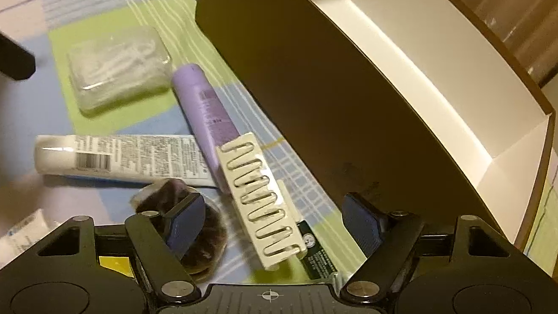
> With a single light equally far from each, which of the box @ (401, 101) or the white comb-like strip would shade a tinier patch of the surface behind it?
the white comb-like strip
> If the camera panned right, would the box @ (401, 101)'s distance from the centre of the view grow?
no
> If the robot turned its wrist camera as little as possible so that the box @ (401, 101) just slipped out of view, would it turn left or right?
left
